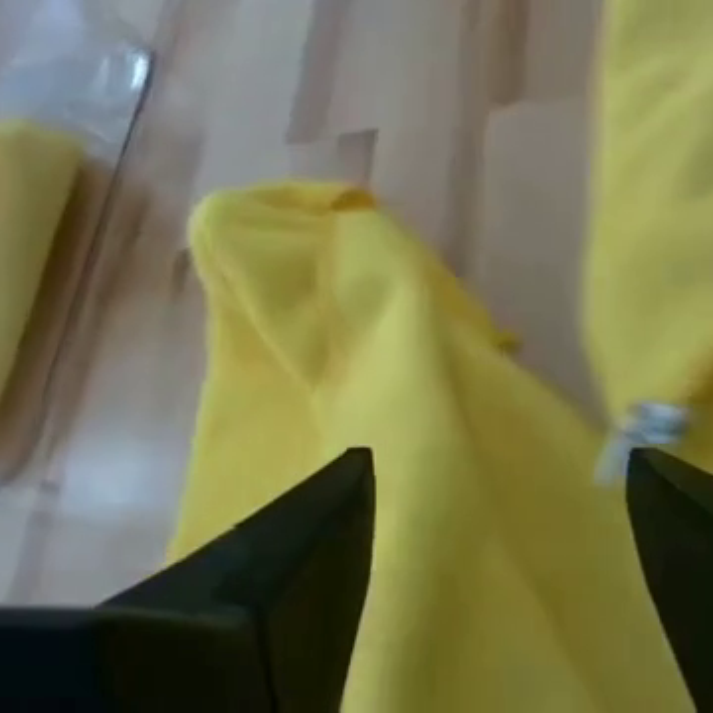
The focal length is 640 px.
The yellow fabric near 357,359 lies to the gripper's left.
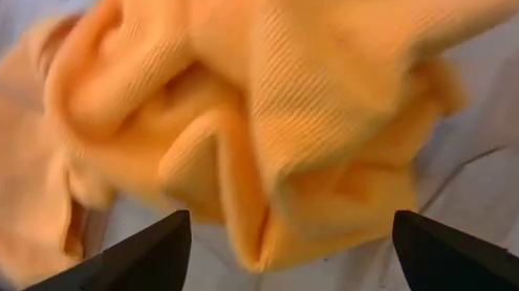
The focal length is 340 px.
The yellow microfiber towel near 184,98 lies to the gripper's left.
